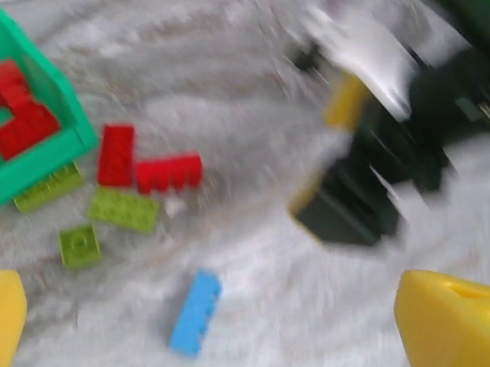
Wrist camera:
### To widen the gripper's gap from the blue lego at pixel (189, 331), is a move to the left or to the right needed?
Right

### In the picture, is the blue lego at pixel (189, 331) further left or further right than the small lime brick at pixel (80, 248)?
Right

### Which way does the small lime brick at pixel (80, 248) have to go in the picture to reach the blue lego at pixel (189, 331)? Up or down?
Down

